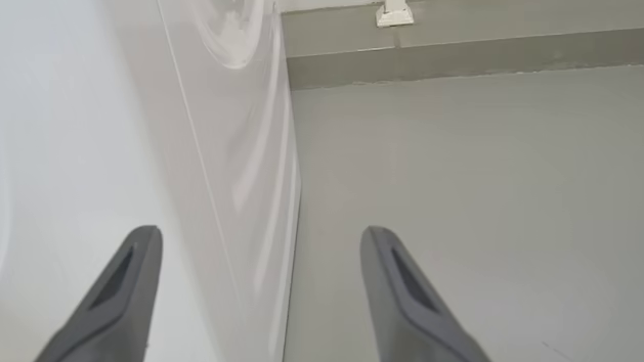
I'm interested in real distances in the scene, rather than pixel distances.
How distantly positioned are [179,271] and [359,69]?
2.816ft

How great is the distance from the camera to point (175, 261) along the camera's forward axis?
25.6 centimetres

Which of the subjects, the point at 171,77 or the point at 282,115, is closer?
the point at 171,77

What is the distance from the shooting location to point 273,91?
1.828 feet

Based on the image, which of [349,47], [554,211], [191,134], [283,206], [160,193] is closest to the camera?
[160,193]

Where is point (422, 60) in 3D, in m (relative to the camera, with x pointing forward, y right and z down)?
(1.048, 0.194, -0.238)

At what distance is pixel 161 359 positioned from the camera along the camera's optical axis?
313 mm

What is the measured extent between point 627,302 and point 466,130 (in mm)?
391

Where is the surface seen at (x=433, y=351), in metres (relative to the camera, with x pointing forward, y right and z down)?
(0.077, 0.016, 0.026)

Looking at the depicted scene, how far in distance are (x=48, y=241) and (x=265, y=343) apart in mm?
252

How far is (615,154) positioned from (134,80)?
814 mm

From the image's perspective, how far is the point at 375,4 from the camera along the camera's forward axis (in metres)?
1.211

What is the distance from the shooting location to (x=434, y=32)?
1.077 meters

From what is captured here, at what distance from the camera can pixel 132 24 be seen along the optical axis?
198 mm

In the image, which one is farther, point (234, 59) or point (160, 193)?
point (234, 59)

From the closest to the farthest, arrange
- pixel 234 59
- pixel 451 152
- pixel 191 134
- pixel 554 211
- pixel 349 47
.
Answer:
pixel 191 134 < pixel 234 59 < pixel 554 211 < pixel 451 152 < pixel 349 47

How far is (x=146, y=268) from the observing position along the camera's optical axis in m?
0.090

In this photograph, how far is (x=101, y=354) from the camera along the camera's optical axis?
0.237 feet

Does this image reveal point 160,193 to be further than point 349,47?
No

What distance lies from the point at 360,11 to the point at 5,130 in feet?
3.578

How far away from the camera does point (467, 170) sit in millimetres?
823

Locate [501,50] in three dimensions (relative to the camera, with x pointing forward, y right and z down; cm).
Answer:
(103.5, 33.9, -25.0)

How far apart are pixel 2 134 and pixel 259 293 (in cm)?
26.9
